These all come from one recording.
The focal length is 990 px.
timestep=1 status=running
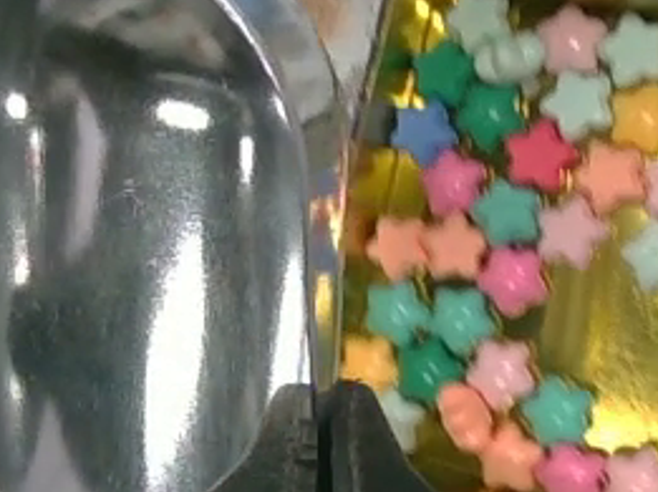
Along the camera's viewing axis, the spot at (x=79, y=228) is 146 millimeters out.
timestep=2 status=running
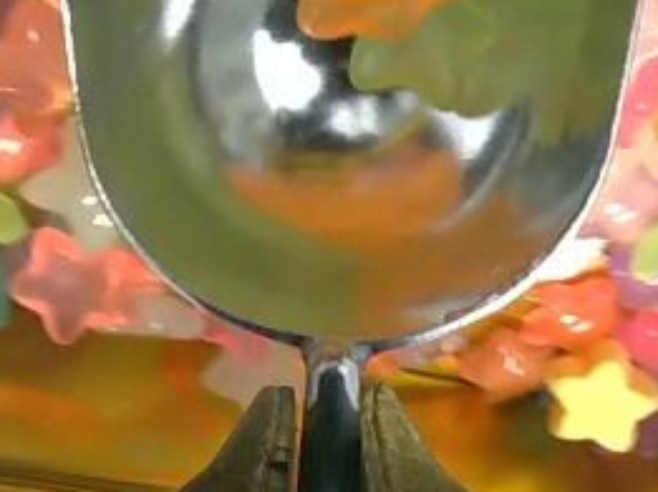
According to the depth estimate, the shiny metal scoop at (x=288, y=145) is 116 millimeters from the camera.
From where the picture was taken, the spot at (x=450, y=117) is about 115 millimeters away.
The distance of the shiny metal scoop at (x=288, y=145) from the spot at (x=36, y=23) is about 45 millimeters.
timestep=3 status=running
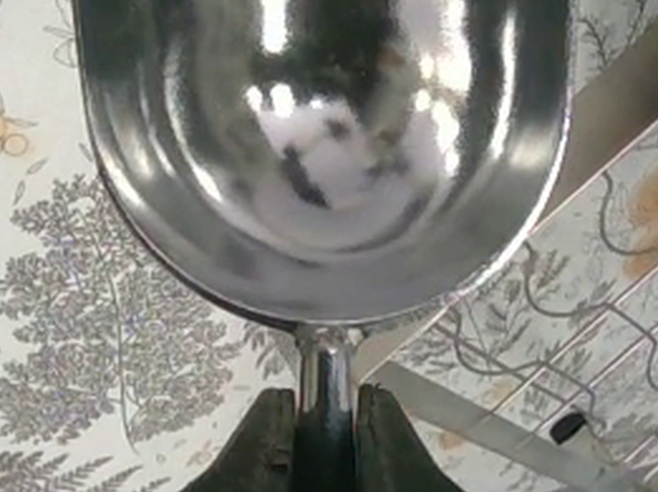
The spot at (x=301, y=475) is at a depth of 121 millimeters.
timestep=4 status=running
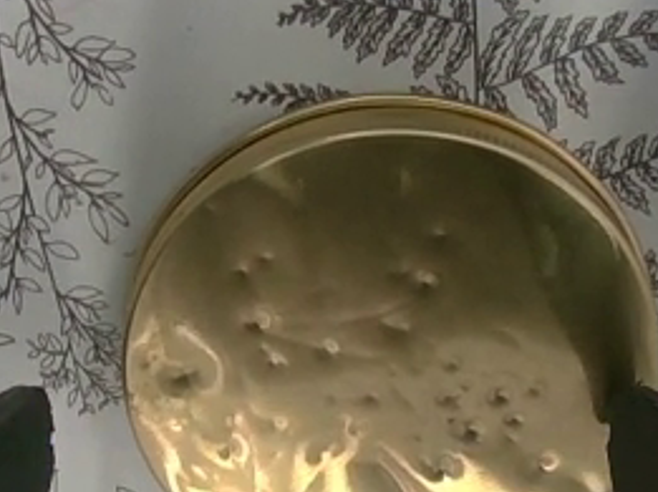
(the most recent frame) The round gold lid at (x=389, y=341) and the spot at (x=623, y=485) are 40 millimeters apart.
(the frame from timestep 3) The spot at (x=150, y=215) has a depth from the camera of 123 millimeters.
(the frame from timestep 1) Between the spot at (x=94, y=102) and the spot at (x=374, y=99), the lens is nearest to the spot at (x=94, y=102).
